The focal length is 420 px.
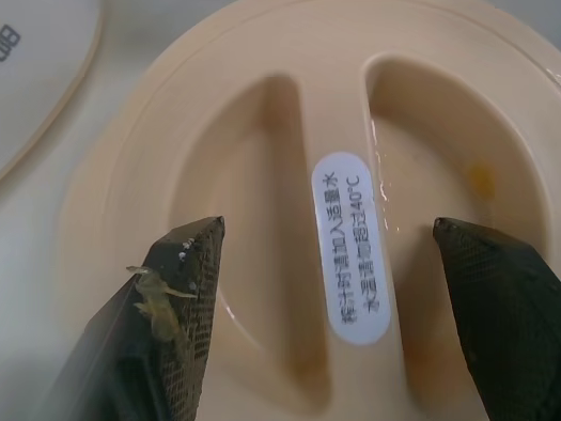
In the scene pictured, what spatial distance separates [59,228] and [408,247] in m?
0.08

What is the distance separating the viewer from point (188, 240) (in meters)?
0.09

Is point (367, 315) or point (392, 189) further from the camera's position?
point (392, 189)

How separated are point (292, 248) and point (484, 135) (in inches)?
2.05

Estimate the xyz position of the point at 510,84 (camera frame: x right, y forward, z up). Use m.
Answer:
(0.054, 0.096, 0.029)

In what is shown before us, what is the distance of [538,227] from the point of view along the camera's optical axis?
9.0 cm

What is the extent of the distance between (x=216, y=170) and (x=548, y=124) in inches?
3.13

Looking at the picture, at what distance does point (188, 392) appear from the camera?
7.9cm

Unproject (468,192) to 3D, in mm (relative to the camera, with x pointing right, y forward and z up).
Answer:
(46, 101, 4)

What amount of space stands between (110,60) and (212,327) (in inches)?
3.34

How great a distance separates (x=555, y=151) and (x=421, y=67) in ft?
0.12

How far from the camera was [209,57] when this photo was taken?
0.10 meters

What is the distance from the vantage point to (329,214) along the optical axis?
87 millimetres

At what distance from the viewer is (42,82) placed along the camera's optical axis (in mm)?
112

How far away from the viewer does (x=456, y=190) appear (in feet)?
0.33

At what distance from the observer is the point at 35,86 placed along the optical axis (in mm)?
110

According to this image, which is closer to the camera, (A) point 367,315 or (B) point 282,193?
(A) point 367,315

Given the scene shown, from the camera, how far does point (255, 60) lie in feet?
0.33

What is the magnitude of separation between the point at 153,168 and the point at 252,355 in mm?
49

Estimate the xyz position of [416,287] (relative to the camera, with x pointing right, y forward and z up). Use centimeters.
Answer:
(3.2, 10.0, -1.8)
